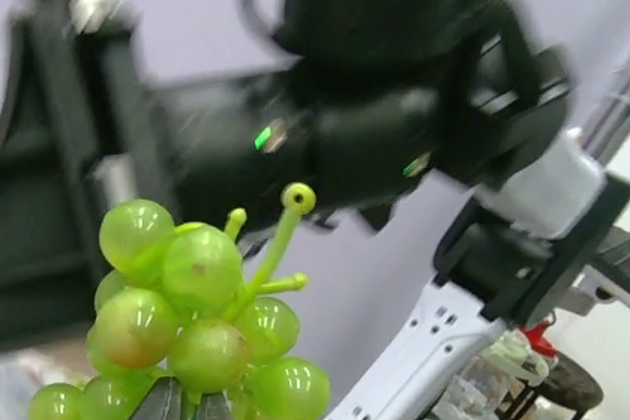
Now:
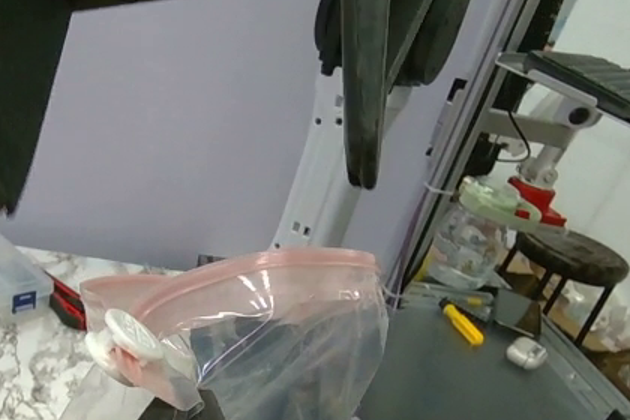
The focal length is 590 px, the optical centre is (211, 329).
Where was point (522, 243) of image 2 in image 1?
hidden
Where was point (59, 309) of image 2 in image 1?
out of view
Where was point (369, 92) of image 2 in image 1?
moved
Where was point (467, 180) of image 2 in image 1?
hidden
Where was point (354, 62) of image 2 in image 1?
moved
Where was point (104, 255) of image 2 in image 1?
hidden
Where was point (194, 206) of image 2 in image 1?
hidden
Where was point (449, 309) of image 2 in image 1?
out of view
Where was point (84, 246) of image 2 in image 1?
hidden
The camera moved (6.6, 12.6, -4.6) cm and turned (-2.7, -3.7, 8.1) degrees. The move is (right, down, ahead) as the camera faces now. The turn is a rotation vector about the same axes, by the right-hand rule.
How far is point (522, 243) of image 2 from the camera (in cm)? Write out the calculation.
Same point in image 1: hidden, so can't triangulate
Depth by eye ≈ 186.3 cm
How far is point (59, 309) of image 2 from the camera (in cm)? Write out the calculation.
Same point in image 1: out of view, so can't triangulate
Depth by eye ≈ 67.7 cm
